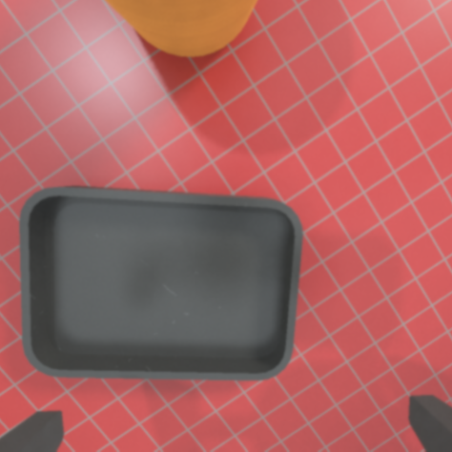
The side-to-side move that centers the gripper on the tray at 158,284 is 0.031 m left.
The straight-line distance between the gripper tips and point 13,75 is 0.138 m.
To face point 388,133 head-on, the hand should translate 0.061 m right and 0.082 m up.
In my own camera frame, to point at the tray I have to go up.
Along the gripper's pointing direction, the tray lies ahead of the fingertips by 0.047 m.
